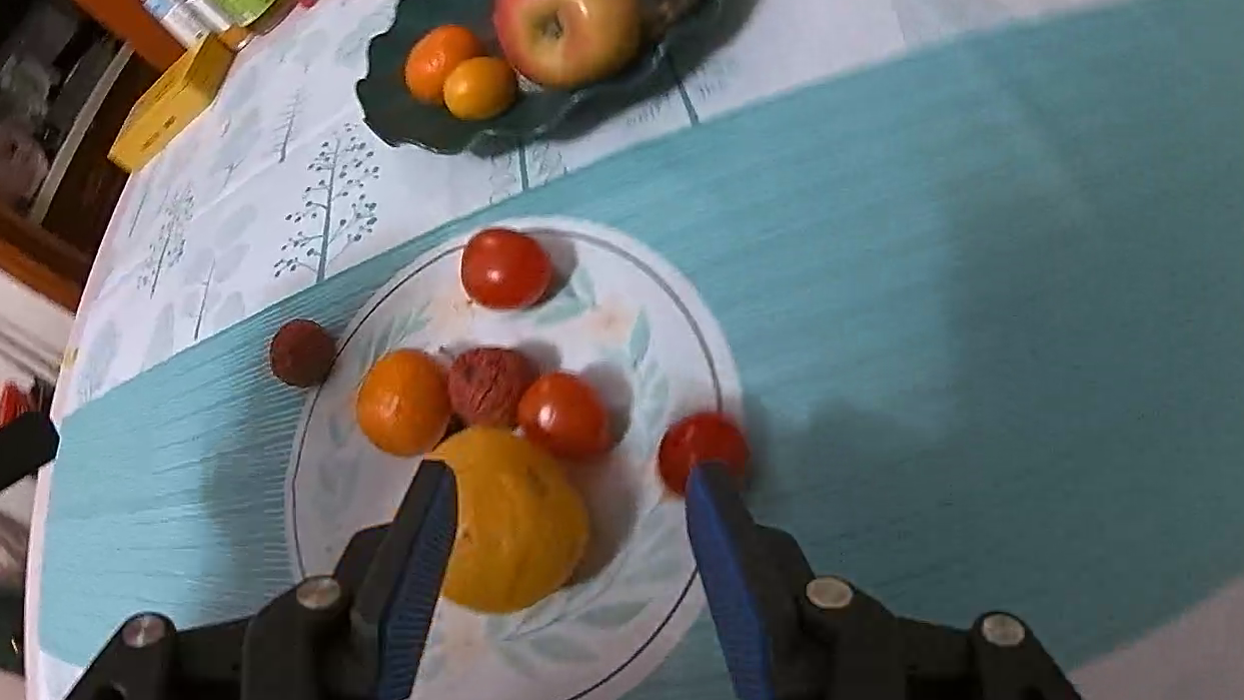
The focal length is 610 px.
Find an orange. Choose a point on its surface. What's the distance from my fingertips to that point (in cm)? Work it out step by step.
Where the fingertips would meet: at (575, 484), depth ≈ 12.9 cm
Orange: at (404, 411), depth ≈ 20.8 cm
Ahead = object depth - fingertip depth = 20.8 - 12.9 = 7.9 cm
Right of the fingertips ≈ -5.9 cm
Down from the fingertips ≈ -0.3 cm
Total distance = √(ahead² + right² + down²) = √(7.9² + (-5.9)² + (-0.3)²) = 9.9 cm
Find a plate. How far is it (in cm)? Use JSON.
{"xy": [620, 319], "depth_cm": 22.0}
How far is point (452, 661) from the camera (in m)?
0.188
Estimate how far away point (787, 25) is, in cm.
24.8
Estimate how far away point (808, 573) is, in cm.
8.4
